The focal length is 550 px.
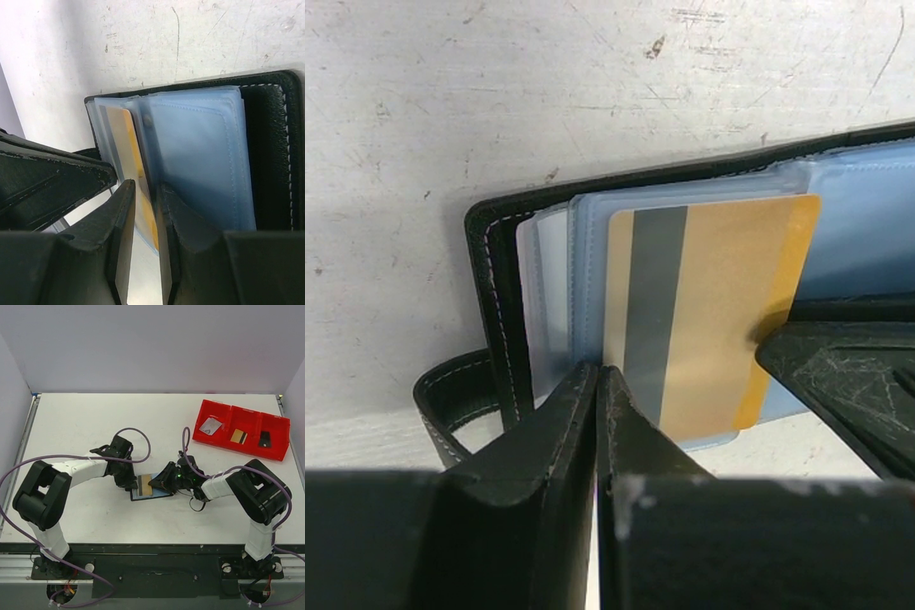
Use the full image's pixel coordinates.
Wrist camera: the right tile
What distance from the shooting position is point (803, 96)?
0.134 metres

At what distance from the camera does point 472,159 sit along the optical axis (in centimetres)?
11.2

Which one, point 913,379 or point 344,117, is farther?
point 913,379

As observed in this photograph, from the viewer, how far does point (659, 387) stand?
0.159 m

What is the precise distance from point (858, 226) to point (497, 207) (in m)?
0.104

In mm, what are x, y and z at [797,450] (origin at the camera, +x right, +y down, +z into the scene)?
(81, 63, 234)

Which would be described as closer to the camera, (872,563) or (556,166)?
(872,563)

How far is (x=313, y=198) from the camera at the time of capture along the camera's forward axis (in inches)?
4.14

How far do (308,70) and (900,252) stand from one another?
161 millimetres

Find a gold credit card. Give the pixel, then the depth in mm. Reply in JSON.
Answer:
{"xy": [722, 298], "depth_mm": 146}

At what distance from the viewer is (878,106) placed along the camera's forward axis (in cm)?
14.4

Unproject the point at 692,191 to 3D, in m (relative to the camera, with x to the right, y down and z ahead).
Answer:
(0.019, -0.026, 0.128)

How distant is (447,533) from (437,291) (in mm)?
98

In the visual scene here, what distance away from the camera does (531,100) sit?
0.361ft

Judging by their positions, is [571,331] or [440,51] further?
[571,331]

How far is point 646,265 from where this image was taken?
5.23 inches

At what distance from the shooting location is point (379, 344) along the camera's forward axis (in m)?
0.129

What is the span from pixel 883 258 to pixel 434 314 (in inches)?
5.19
